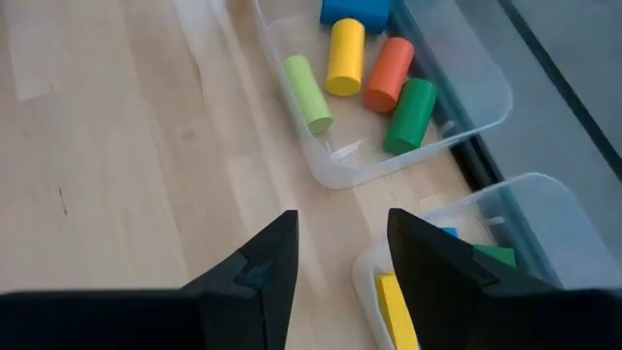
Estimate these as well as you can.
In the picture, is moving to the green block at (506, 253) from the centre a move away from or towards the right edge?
towards
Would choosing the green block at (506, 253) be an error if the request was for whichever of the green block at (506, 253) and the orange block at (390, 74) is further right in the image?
no
